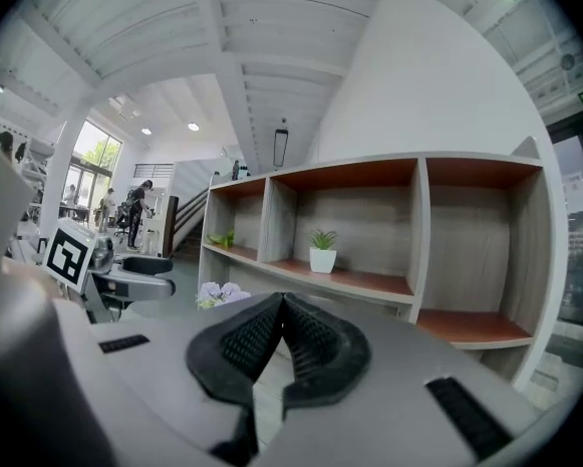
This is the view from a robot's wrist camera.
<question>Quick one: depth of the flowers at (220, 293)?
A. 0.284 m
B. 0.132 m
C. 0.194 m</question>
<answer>A.</answer>
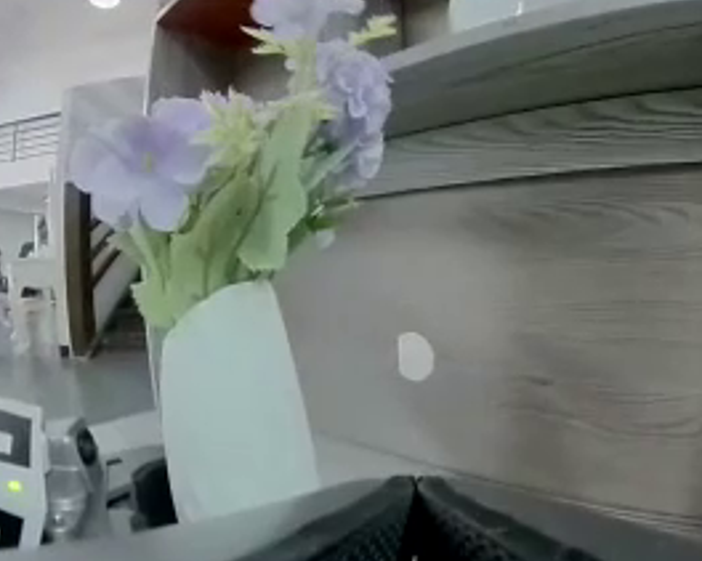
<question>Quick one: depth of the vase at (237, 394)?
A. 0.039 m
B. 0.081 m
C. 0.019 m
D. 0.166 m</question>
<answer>D.</answer>
